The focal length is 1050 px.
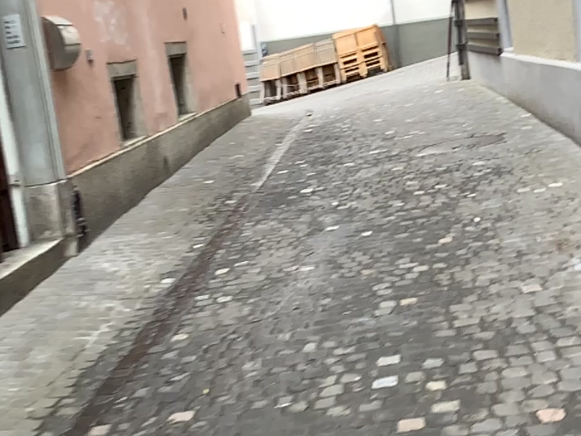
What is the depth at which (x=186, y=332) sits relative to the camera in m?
4.87

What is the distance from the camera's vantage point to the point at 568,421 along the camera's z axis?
323 cm

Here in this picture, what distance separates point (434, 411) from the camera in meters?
3.51

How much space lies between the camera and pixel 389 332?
4.36 metres

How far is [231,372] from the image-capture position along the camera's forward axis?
4281mm
